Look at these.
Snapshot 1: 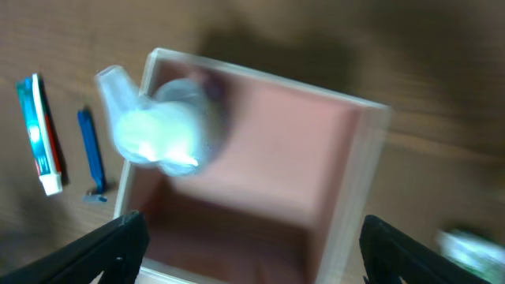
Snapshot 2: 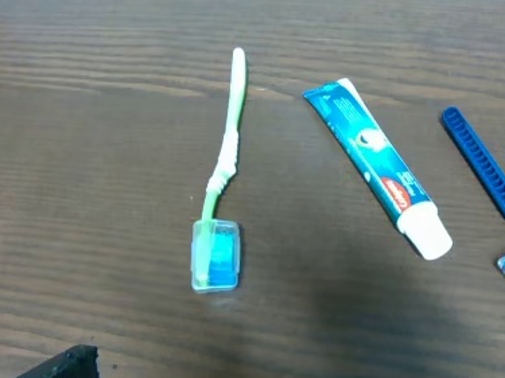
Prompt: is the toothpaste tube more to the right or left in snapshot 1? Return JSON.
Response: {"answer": "left"}

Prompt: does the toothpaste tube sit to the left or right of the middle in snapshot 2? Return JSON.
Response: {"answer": "right"}

